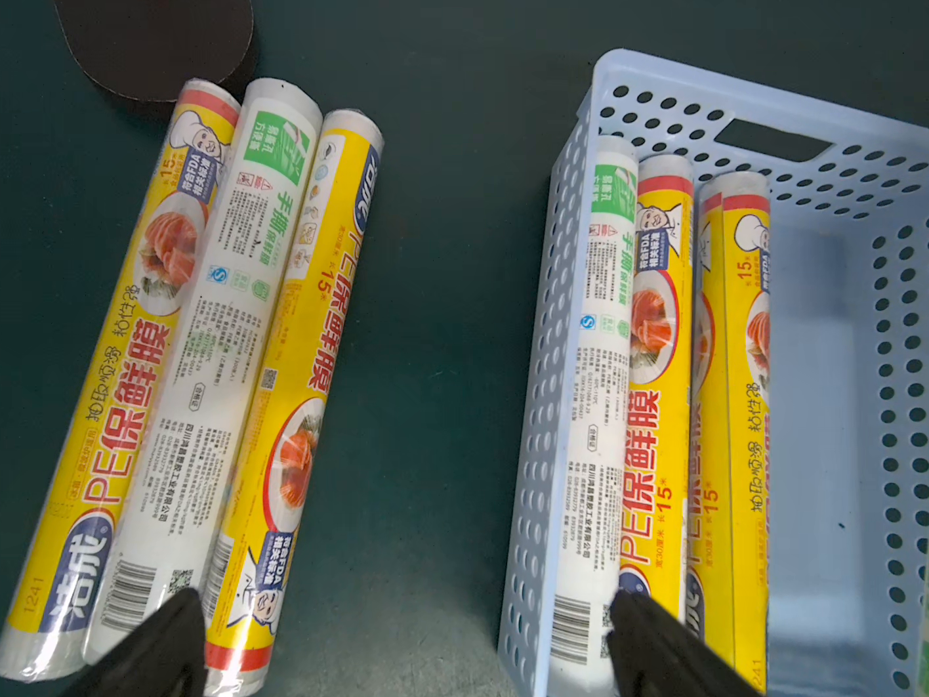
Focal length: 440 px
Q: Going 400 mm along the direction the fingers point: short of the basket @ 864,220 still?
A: No.
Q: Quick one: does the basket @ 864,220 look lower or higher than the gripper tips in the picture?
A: Higher.
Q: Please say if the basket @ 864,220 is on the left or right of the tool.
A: right
